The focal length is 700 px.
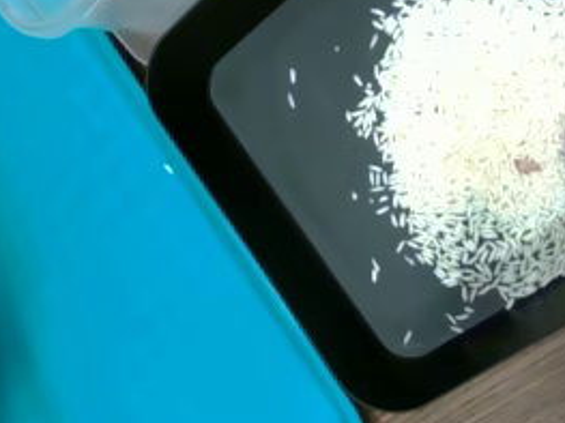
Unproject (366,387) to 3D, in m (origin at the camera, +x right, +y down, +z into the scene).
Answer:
(0.037, 0.078, 0.304)

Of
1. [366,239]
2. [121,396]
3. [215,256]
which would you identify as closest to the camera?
[366,239]

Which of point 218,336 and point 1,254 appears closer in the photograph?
point 218,336

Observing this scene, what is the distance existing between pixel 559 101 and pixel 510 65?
0.02 meters

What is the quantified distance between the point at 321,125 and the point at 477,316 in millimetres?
108

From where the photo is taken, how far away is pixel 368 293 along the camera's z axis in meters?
0.32

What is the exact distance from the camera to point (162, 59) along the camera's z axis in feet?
0.99

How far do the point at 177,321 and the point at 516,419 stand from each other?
6.59 inches

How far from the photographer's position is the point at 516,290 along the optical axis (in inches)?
11.54

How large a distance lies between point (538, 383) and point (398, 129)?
0.406 feet

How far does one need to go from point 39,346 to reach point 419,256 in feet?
0.72

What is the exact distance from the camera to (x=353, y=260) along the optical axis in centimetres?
31.8

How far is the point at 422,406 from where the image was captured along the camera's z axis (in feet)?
0.95

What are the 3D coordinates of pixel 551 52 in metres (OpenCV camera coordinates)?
(0.105, -0.062, 0.279)

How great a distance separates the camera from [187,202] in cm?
34.2

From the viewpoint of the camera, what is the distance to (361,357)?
1.025 ft

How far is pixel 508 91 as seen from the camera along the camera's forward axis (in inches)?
11.28

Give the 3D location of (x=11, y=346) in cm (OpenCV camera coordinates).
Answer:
(-15.5, 7.8, 39.2)

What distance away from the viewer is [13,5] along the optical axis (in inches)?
9.62

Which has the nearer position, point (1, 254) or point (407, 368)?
point (407, 368)

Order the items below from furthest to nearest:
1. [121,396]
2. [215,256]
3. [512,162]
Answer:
[121,396], [215,256], [512,162]

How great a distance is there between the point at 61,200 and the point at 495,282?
223 millimetres

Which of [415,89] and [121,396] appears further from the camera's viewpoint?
[121,396]
